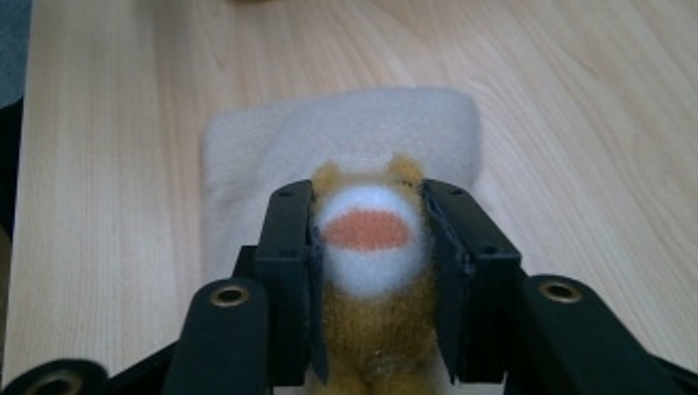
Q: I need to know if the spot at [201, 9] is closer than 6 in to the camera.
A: nope
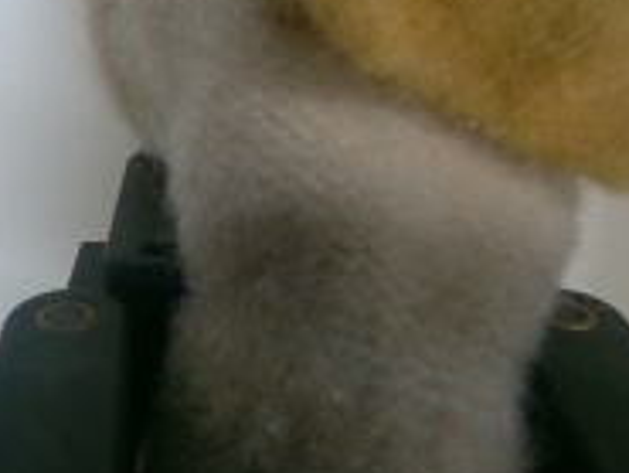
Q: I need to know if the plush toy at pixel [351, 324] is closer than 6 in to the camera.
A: yep
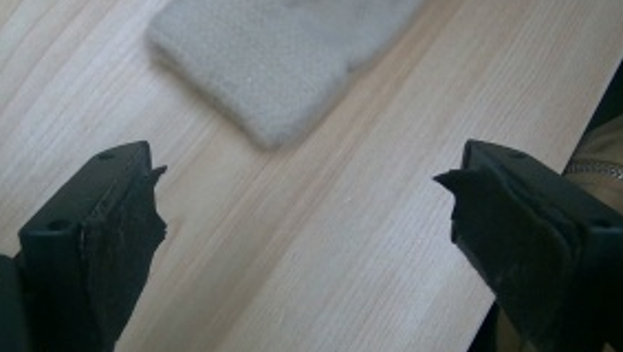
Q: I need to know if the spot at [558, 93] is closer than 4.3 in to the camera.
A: nope
